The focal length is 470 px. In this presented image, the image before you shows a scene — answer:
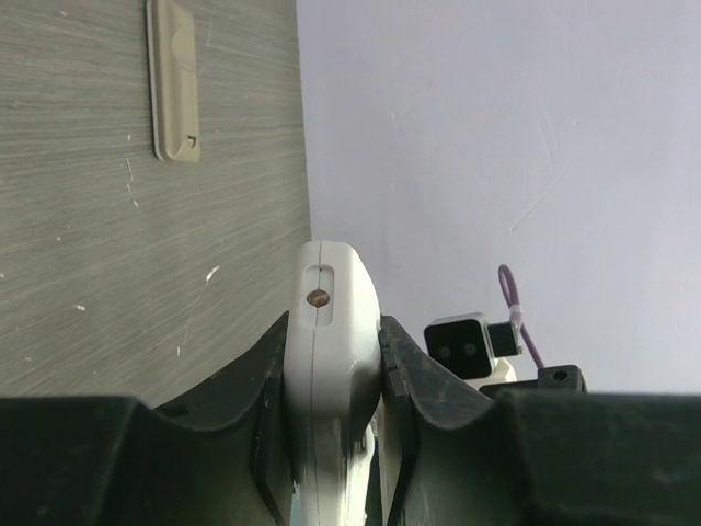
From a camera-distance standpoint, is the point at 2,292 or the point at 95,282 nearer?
the point at 2,292

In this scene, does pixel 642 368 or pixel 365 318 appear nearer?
pixel 365 318

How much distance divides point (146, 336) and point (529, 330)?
22.21 inches

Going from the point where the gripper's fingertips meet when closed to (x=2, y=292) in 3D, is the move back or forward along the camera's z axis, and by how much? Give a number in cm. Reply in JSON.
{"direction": "forward", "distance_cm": 12.7}

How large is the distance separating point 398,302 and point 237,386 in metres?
0.700

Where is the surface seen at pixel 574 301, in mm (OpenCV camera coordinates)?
(333, 58, 705)

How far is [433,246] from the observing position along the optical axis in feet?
2.410

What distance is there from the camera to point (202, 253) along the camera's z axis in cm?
47.2

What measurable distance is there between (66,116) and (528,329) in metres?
0.660

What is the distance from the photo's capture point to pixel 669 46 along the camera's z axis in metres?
0.583

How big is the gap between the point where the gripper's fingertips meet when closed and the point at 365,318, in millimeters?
43

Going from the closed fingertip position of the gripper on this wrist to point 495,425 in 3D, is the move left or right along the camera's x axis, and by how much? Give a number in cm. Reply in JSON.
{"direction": "right", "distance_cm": 1.7}

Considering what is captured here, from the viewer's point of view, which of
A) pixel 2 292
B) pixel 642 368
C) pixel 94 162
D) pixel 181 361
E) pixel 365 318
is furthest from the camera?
pixel 642 368

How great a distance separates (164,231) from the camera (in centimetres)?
41.5

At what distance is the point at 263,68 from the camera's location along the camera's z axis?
0.581m

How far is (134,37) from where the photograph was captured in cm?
37.1

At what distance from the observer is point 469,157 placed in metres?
0.683

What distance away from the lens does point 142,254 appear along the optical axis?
0.390 m

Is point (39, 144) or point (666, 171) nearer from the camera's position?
point (39, 144)

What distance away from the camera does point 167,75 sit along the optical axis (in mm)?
388

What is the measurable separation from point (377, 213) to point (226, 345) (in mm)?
331

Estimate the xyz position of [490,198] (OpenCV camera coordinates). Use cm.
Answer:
(20.4, -9.3, 69.2)

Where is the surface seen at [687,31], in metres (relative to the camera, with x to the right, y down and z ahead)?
(0.408, -0.281, 0.573)

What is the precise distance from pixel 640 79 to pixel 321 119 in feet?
1.410

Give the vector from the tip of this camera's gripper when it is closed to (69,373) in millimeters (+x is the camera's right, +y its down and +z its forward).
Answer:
(-189, 58, 173)

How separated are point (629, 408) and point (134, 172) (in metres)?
0.403

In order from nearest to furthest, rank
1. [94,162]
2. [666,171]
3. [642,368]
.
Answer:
[94,162], [666,171], [642,368]
